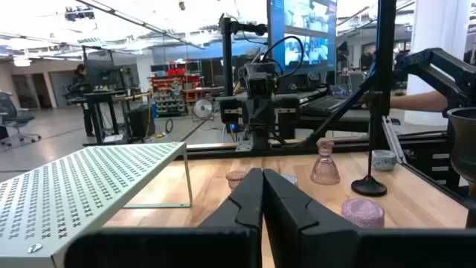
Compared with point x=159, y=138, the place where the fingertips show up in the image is lower.
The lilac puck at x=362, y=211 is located 341 millimetres from the end effector's fingertips.
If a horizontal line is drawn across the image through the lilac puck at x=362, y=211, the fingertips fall above it.
